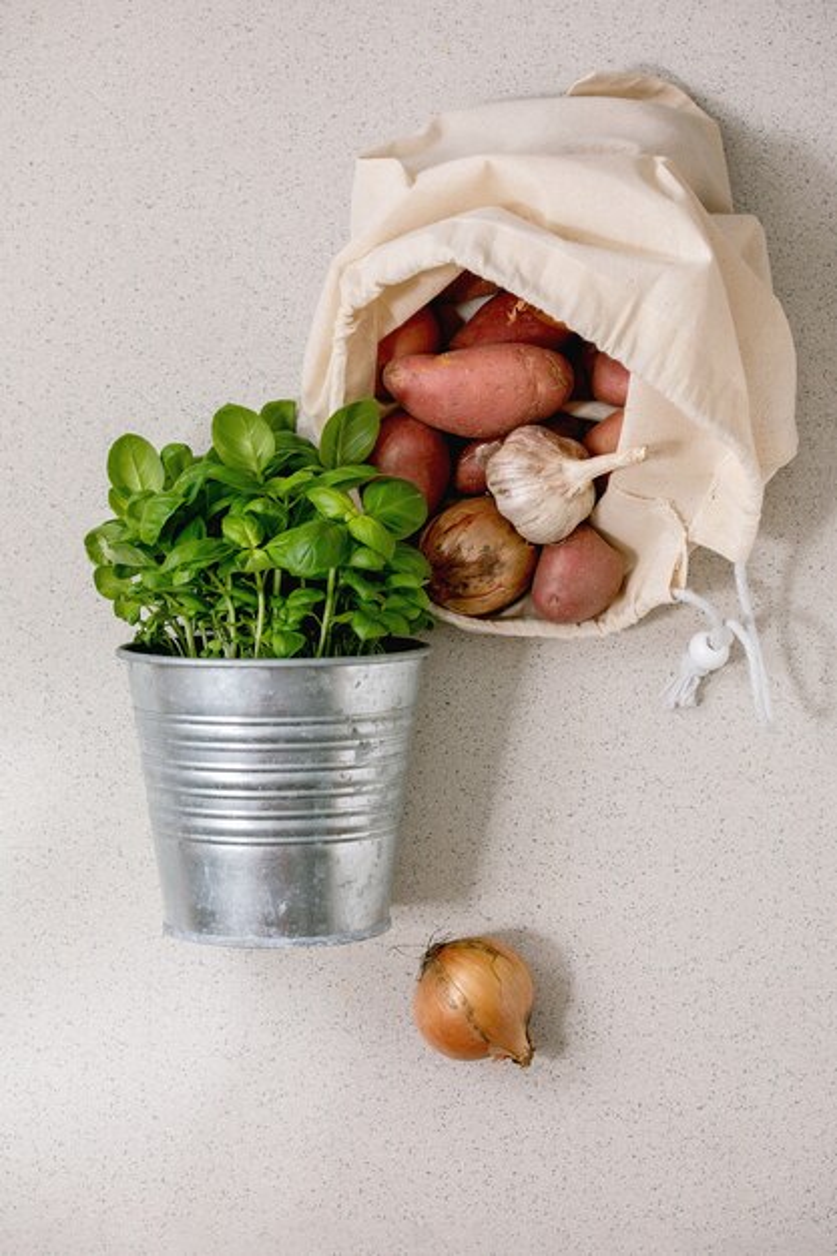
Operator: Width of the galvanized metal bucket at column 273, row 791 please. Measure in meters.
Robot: Somewhere near 0.125 m.
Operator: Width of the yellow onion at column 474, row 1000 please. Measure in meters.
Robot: Somewhere near 0.060 m.
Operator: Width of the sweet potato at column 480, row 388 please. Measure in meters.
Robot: Somewhere near 0.043 m.
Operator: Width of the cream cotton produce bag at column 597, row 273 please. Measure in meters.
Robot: Somewhere near 0.231 m.
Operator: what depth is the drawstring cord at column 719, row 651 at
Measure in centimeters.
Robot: It's 102.8 cm away.
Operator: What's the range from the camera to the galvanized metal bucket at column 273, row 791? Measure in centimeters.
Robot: 94.3 cm.
